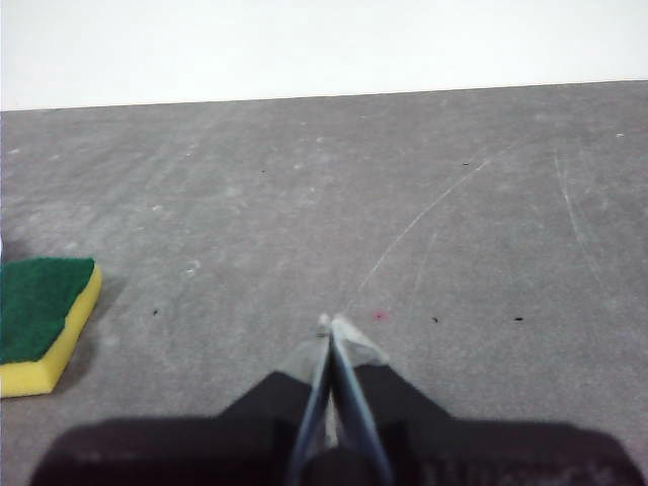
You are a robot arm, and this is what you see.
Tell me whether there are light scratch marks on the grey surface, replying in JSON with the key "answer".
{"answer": "yes"}

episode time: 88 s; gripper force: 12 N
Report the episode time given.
88 s

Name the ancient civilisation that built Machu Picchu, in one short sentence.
Machu Picchu was built by the Inca.

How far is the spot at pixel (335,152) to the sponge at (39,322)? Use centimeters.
35.9

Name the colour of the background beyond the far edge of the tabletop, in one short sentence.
The background is white.

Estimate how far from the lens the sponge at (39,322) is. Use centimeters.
27.9

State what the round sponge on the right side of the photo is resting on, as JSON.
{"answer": "The sponge is rectangular and on the left side, not round and on the right; it is resting on the grey surface."}

